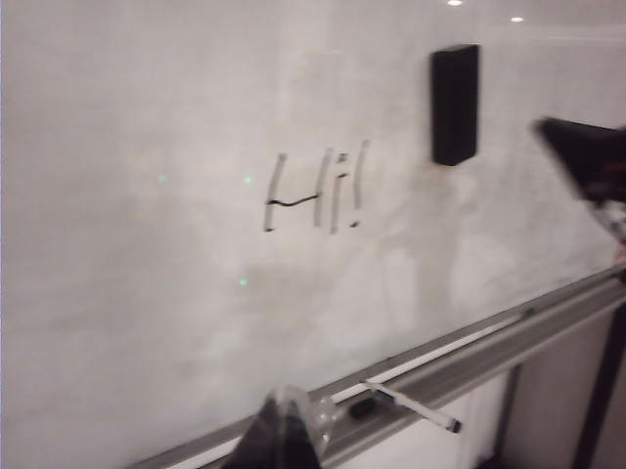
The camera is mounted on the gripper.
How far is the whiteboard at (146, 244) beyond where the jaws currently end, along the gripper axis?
Around 24.1 cm to go.
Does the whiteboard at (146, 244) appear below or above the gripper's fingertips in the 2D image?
The whiteboard at (146, 244) appears above the gripper's fingertips in the 2D image.
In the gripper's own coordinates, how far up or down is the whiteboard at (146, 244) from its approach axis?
You'd move 9.9 cm down.
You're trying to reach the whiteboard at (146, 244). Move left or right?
Left, I think.
